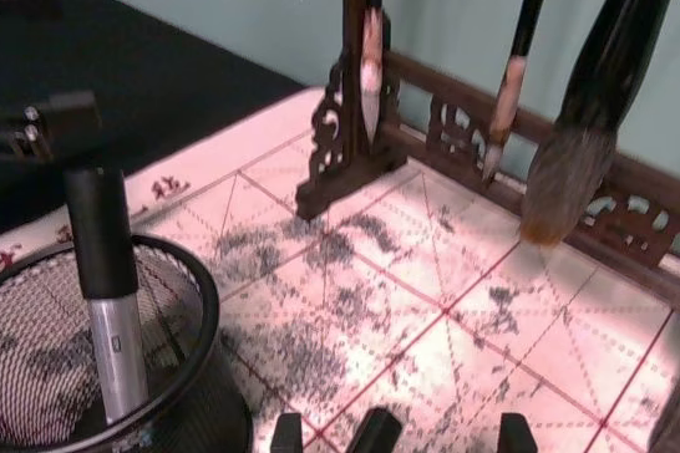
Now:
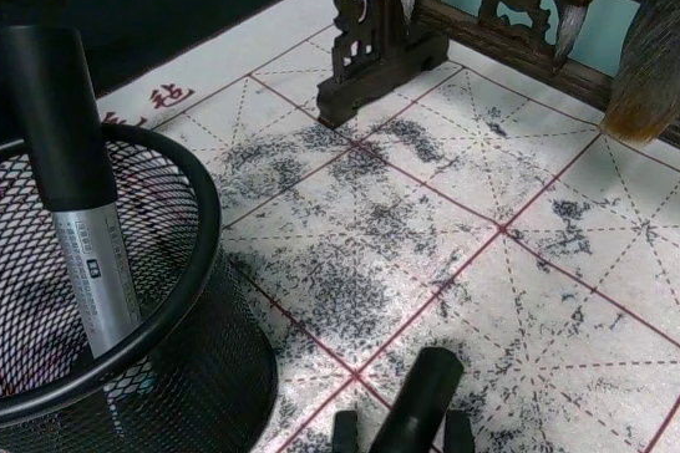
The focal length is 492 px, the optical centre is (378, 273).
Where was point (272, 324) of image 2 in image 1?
[250, 389]
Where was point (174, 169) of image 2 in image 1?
[184, 269]
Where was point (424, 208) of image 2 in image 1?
[382, 292]
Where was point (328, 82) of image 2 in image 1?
[305, 185]
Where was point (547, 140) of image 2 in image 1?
[486, 236]
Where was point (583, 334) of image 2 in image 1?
[508, 400]
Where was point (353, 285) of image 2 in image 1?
[319, 357]
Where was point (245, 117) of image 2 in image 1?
[234, 209]
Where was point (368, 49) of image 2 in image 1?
[339, 158]
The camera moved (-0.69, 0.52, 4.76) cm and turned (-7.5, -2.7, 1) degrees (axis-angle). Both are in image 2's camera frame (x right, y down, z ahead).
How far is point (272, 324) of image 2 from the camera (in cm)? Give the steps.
Same point in image 1: (250, 389)
Lens distortion: small
Corrected for the turn = (250, 389) rotated by (7.5, 2.7, -1) degrees = (278, 324)
Parallax in x = 278 - 272 = 6 px, too small to triangulate
Estimated depth ~ 21.3 cm
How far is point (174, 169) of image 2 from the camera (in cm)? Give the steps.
Same point in image 1: (184, 269)
Lens distortion: small
Corrected for the turn = (184, 269) rotated by (7.5, 2.7, -1) degrees = (208, 208)
Parallax in y = 208 - 169 = 39 px
Pixels from centre = 208 - 273 = -65 px
Depth = (focal length * move down - pixels from centre * move ahead) / parallax = (492 * 0.52 - (-65) * 4.76) / 39 = (255.84 - (-309.4)) / 39 = 565.24 / 39 = 14.5 cm
